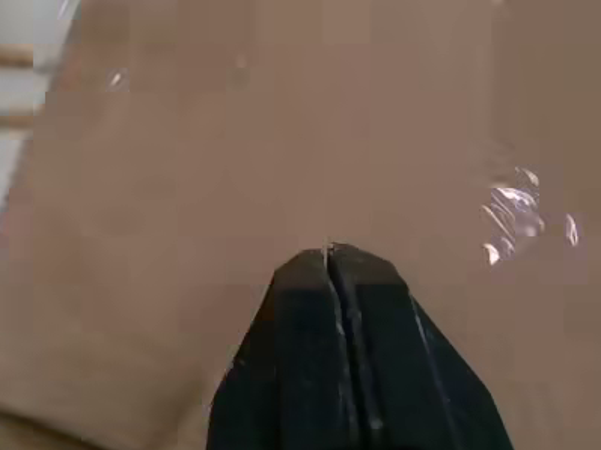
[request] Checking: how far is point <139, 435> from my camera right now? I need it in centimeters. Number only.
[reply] 7.9
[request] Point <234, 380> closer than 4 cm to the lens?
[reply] no
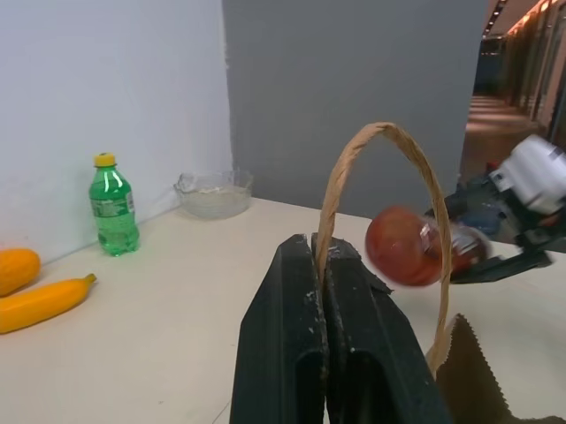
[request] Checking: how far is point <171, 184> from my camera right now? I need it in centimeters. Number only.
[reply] 72.2
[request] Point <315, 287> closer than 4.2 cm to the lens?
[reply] no
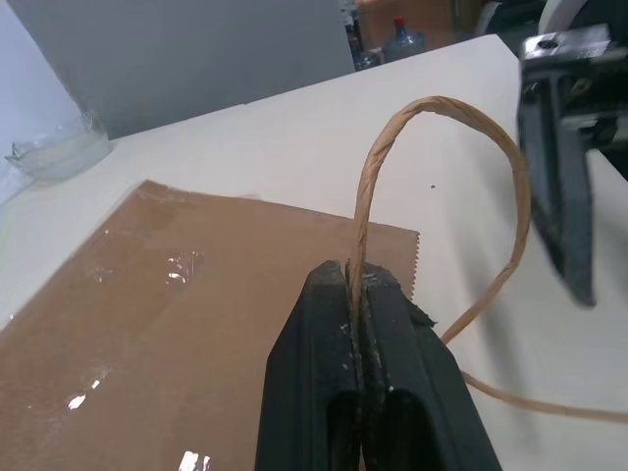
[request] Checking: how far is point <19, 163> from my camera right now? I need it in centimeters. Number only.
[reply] 60.9
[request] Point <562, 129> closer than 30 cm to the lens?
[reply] yes
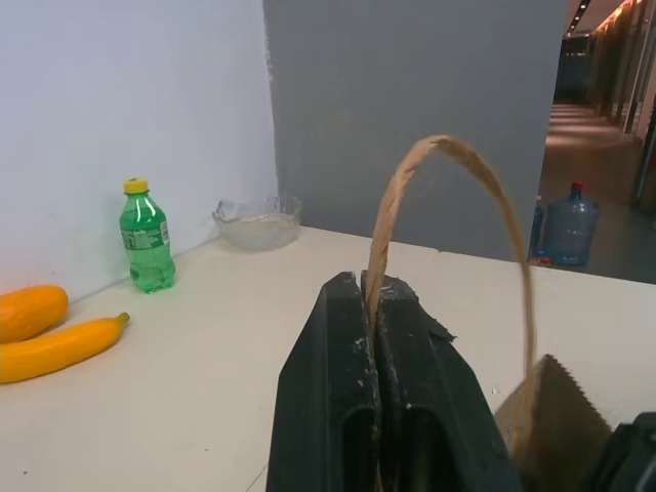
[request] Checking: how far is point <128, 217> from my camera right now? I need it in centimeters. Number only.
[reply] 54.7
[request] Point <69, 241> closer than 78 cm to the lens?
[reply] yes
